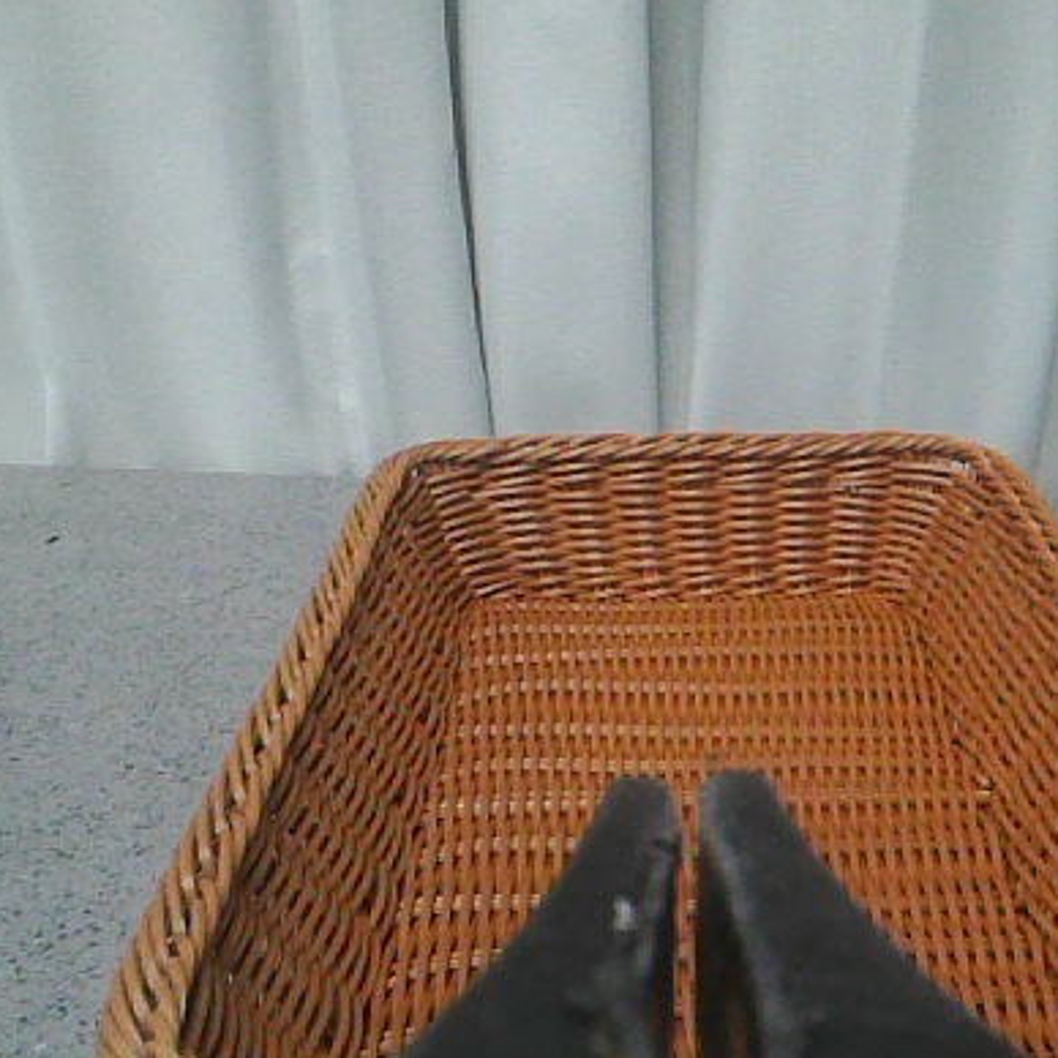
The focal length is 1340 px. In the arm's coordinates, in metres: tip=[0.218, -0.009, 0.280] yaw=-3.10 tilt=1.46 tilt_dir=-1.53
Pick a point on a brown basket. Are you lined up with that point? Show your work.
Brown basket: at (860, 620)
Where the gripper would land if it went straight down: below the image
Offset right in the image ≈ 0.079 m
Offset up in the image ≈ 0.347 m
Image right, in the arm's axes = (cos(yaw), sin(yaw)) = (cos(-3.10), sin(-3.10)) = (-0.999, -0.042)
Image up, in the arm's axes = (-sin(yaw), cos(yaw)) = (0.042, -0.999)
Move = offset right * image right + offset up * image up = 0.079 * (-0.999, -0.042) + 0.347 * (0.042, -0.999) = (-0.064, -0.350) m
Goal = tip + move = (0.218, -0.009) + (-0.064, -0.350) = (0.154, -0.359) m
Length of the move = sqrt((-0.064)^2 + (-0.350)^2) = 0.356 m
Lined up (within 0.02 m)? 0.356 >= 0.02, so no
